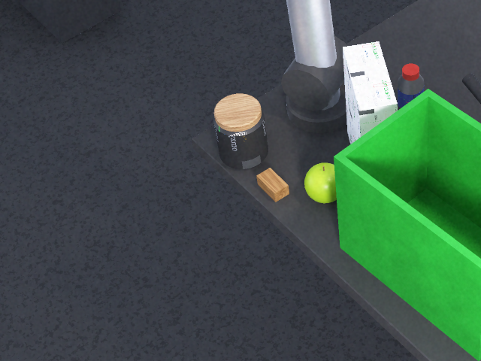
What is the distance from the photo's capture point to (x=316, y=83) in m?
1.964

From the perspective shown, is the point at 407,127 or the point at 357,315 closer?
the point at 407,127

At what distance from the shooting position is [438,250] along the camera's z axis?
5.305 feet

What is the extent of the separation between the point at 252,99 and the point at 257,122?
45 millimetres

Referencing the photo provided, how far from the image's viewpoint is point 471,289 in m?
1.604

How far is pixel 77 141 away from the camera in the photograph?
3031 mm

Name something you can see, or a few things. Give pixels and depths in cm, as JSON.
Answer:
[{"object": "block", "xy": [273, 184], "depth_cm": 195.3}, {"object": "bottle", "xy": [409, 85], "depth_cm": 200.0}]

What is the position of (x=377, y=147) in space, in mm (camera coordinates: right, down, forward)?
(210, -50, 1759)

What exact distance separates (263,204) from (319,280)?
0.731 m

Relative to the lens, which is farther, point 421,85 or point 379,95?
point 421,85

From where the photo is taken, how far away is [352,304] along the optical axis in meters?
2.595

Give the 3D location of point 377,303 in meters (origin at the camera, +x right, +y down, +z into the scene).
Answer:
(0.214, 0.192, 1.796)

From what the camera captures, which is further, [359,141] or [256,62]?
[256,62]

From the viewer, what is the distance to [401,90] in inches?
79.24

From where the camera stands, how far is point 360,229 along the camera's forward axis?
177.8cm

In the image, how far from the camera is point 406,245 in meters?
1.684

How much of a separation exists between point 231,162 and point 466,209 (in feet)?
1.347

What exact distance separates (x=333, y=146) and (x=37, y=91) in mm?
1371
